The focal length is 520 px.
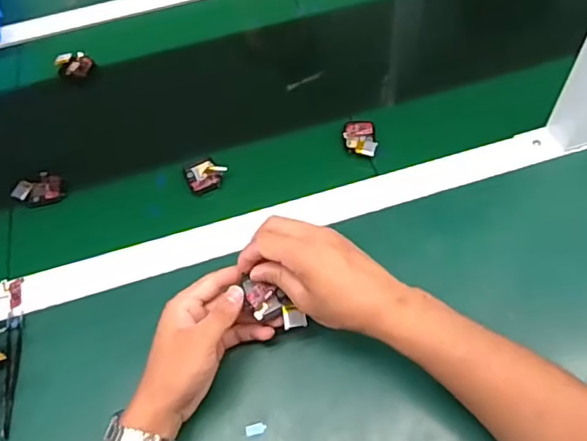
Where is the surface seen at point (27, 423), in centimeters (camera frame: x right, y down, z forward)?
(-23.8, 18.1, 49.4)

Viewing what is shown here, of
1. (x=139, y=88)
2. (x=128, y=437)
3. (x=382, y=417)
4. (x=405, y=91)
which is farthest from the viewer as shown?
(x=139, y=88)

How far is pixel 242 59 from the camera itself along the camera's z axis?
1133 mm

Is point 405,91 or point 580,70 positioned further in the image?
point 405,91

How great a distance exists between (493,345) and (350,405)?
0.452ft

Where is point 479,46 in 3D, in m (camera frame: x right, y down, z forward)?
(0.365, -0.340, 0.993)

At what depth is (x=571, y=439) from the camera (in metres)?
0.365

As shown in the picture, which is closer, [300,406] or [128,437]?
[128,437]

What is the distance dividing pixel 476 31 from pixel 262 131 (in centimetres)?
51.2

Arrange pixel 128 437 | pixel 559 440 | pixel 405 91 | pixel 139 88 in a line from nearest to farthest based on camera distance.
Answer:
pixel 559 440, pixel 128 437, pixel 405 91, pixel 139 88

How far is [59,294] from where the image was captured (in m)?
0.552

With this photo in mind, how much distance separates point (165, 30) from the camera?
0.806 m

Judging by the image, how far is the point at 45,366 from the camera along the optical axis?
0.520 m

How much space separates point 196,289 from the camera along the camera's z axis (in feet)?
1.511

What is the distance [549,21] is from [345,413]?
2.856ft

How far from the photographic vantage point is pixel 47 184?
1.980ft

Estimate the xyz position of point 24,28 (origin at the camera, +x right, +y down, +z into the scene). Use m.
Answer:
(-0.391, -0.280, 0.755)

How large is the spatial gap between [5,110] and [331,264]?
0.984 m

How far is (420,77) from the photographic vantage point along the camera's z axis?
0.989m

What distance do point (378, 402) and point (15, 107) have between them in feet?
3.311

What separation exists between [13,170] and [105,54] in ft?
1.739

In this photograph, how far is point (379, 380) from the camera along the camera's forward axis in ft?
1.541

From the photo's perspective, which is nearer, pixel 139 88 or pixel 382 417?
pixel 382 417
